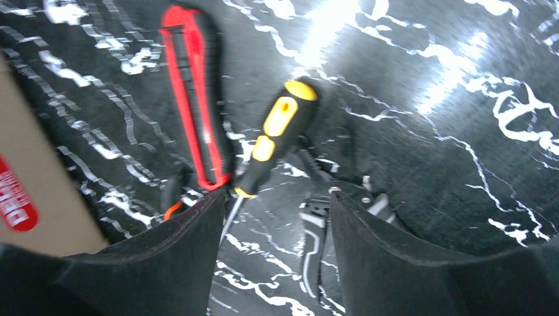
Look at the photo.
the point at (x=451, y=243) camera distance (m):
0.218
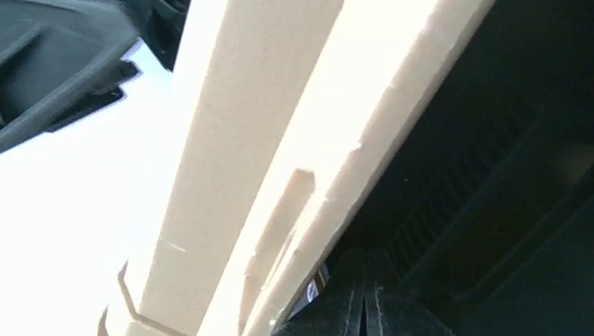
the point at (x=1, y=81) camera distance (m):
0.228
